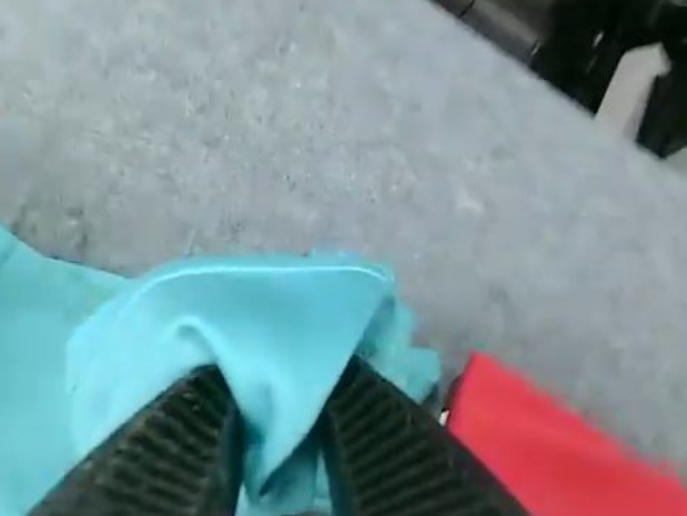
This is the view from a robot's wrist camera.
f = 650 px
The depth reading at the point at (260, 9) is thirty-eight centimetres.
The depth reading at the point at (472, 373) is thirty-three centimetres.
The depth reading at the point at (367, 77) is thirty-nine centimetres.
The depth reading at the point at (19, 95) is thirty-four centimetres.
